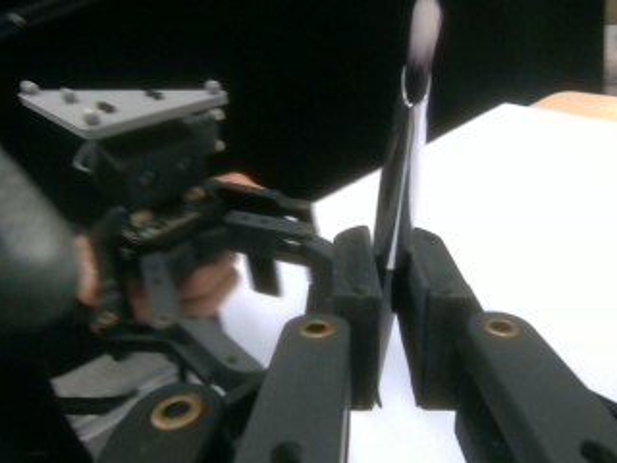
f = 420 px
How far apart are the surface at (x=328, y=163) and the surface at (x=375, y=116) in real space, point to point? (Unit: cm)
16.5 cm
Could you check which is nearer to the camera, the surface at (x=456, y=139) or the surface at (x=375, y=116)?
the surface at (x=456, y=139)
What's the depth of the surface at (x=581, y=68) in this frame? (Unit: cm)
122.9 cm
